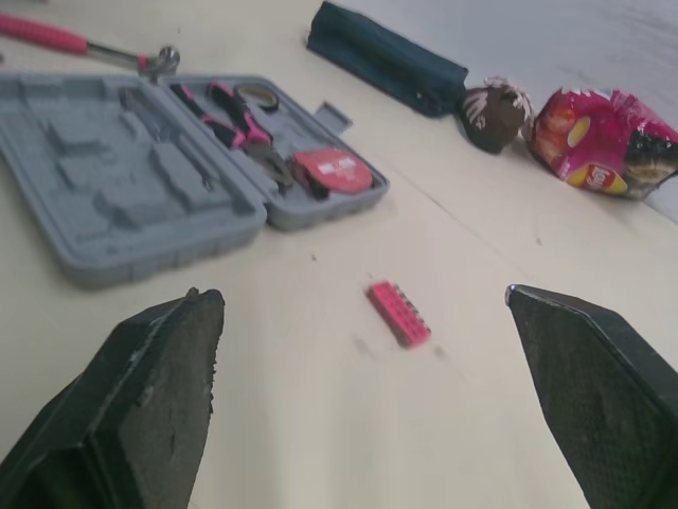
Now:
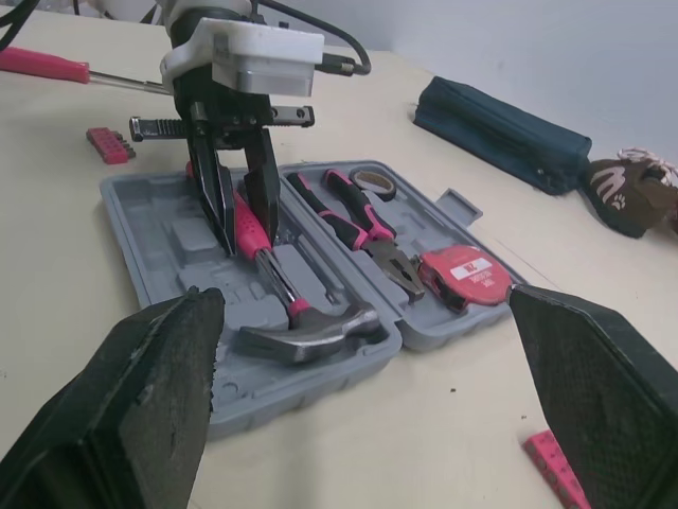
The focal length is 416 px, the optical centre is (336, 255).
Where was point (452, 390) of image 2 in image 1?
[313, 258]
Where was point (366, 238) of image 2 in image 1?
[243, 140]
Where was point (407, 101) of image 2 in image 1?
[301, 27]
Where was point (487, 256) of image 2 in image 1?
[353, 157]
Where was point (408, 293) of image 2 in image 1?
[278, 183]
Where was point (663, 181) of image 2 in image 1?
[515, 104]
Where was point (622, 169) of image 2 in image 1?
[486, 94]
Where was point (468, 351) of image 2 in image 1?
[330, 230]
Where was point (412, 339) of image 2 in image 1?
[278, 217]
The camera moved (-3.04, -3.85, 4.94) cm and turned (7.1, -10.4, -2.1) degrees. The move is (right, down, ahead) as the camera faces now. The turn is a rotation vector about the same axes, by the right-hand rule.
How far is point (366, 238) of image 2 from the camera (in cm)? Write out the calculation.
In image 1: (243, 140)
Lens distortion: small
Without the rotation = (243, 140) rotated by (-7.1, 10.4, 2.1) degrees = (325, 194)
Disparity in y = 194 - 238 = -44 px
Pixels from centre = 194 - 255 = -61 px
Depth = (focal length * move down - pixels from centre * move ahead) / disparity = (416 * (-3.85) - (-61) * 4.94) / (-44) = (-1601.6 - (-301.34)) / (-44) = -1300.26 / (-44) = 29.6 cm
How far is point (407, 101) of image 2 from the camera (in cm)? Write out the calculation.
In image 1: (301, 27)
Lens distortion: small
Without the rotation = (301, 27) rotated by (-7.1, 10.4, 2.1) degrees = (384, 90)
Disparity in x = 384 - 407 = -23 px
Pixels from centre = 384 - 336 = 48 px
Depth = (focal length * move right - pixels from centre * move ahead) / disparity = (416 * (-3.04) - 48 * 4.94) / (-23) = (-1264.64 - 237.12) / (-23) = -1501.76 / (-23) = 65.3 cm
